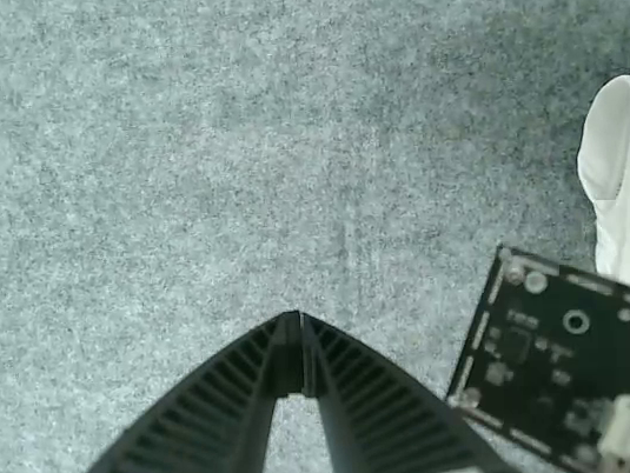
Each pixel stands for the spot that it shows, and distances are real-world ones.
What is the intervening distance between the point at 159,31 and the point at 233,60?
39 mm

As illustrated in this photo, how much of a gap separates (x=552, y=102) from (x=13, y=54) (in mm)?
258

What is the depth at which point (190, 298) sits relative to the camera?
0.269 metres

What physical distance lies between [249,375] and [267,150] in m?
0.156

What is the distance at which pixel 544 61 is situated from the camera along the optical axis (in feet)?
0.749

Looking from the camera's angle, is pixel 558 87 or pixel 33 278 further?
pixel 33 278

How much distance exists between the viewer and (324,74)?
0.244 meters

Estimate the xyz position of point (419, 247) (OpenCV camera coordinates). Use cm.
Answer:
(4.9, 0.5, 24.6)

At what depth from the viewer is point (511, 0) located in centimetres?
22.8

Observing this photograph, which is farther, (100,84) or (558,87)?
(100,84)

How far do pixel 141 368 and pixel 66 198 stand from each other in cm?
9.5

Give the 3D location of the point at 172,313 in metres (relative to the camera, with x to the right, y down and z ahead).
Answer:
(-0.072, 0.039, 0.272)

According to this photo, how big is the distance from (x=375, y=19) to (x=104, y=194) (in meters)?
0.156

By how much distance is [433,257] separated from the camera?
0.807 feet

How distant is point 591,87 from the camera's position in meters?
0.226

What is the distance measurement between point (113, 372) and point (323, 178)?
0.150 metres

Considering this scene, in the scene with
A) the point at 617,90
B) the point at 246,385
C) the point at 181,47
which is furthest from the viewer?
the point at 181,47

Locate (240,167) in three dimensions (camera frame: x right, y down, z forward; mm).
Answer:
(-36, -33, 256)

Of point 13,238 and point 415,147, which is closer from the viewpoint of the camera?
point 415,147

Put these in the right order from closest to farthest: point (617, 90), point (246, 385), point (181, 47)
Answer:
point (246, 385) < point (617, 90) < point (181, 47)

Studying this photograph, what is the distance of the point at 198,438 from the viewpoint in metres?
0.091

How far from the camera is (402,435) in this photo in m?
0.092

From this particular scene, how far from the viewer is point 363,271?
252 millimetres
